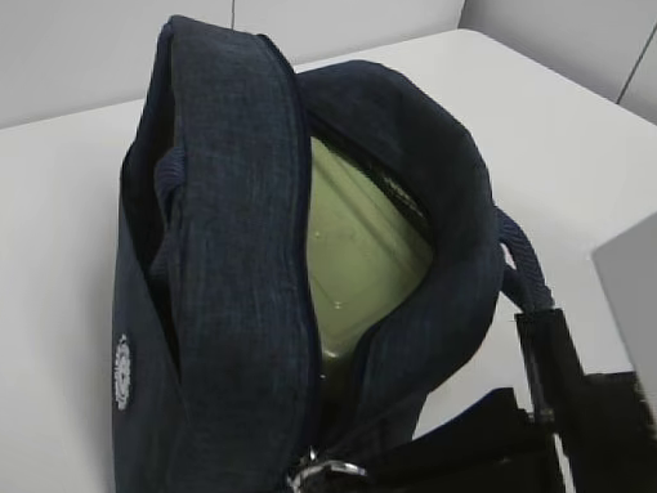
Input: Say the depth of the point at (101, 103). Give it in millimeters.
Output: Close to 581 mm.
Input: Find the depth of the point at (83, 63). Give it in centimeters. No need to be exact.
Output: Roughly 54 cm from the viewpoint.
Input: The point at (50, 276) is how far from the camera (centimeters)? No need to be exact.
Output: Estimated at 42 cm.
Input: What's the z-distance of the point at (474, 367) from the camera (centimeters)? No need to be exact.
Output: It's about 43 cm away.
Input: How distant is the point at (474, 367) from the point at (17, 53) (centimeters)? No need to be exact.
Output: Roughly 43 cm in a straight line.
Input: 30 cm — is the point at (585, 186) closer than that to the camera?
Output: no
